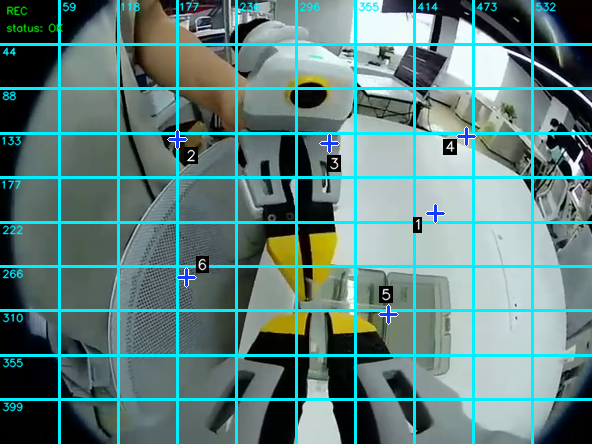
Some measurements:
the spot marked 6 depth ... 23.3 cm
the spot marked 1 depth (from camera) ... 38.8 cm
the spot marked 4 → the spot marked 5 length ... 383.4 cm
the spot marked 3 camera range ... 14.9 cm
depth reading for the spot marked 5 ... 24.3 cm
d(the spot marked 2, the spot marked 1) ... 171.4 cm
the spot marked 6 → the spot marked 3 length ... 25.4 cm
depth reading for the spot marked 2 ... 118.9 cm
